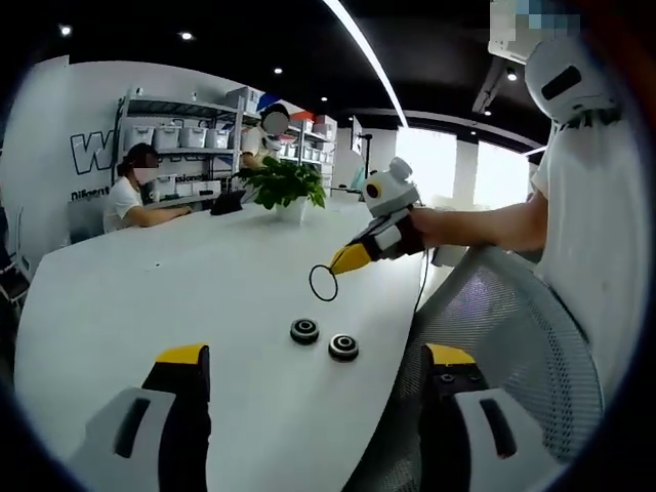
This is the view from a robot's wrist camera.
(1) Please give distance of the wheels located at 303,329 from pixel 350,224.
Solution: 0.808 metres
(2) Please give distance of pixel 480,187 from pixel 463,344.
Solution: 5.866 metres
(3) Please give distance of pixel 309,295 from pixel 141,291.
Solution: 0.370 metres
